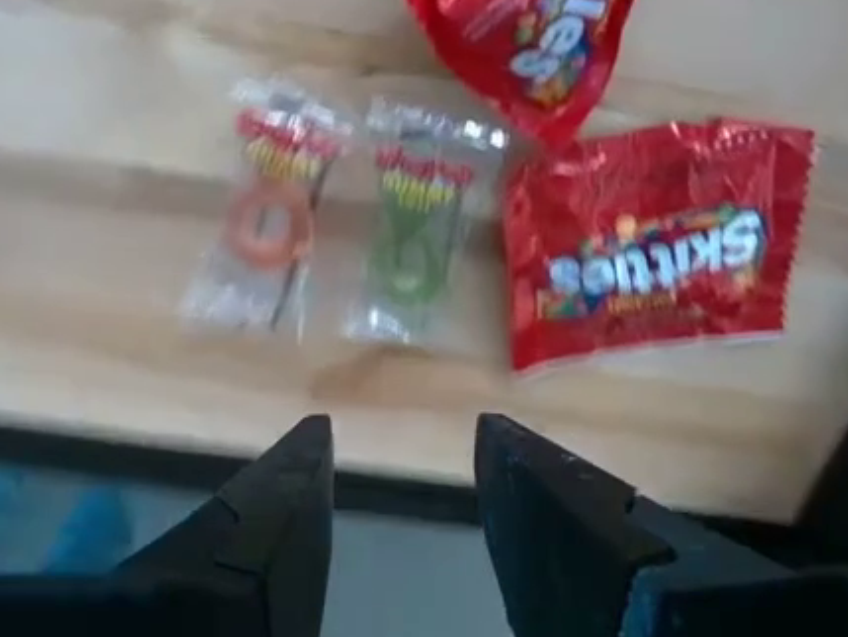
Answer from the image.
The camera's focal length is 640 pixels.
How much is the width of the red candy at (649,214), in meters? 0.083 m.
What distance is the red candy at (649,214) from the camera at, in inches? 7.1 in.
